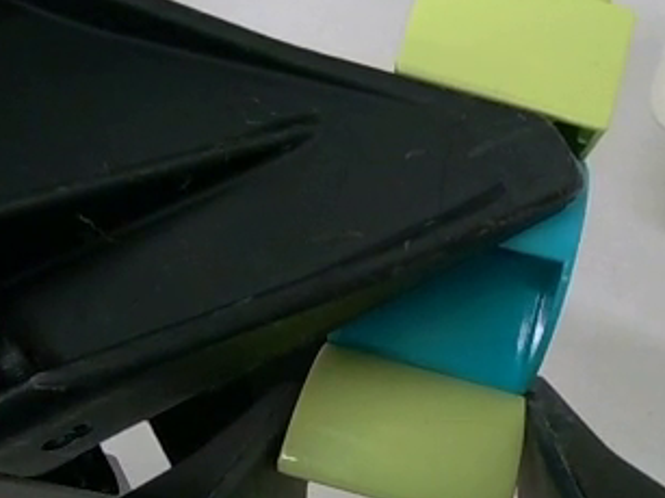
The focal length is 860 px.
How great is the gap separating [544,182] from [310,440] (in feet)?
0.157

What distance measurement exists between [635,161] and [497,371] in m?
0.197

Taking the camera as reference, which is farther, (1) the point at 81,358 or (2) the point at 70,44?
(2) the point at 70,44

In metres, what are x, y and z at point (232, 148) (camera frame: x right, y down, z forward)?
(-0.012, -0.012, 0.106)

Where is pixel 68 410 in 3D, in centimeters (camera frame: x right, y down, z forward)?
(-2.7, 1.7, 9.1)

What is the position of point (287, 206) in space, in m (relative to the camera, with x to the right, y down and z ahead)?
(-0.005, -0.005, 0.105)

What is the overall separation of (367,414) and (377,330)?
0.012m

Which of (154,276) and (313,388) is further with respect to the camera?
(313,388)

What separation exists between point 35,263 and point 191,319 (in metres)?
0.020

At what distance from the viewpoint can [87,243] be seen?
104 millimetres

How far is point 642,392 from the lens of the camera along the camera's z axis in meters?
0.260

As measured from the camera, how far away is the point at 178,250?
4.06 inches

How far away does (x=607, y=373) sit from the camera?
0.271 meters

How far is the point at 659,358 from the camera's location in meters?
0.260

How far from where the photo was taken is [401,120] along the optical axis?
111 mm

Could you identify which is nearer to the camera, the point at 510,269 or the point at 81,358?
the point at 81,358

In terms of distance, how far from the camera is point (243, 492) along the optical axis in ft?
0.324

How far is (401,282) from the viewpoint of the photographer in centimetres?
10.8

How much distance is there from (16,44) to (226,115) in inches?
1.09

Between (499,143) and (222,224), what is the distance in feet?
0.120

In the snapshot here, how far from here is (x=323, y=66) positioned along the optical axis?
0.112 metres
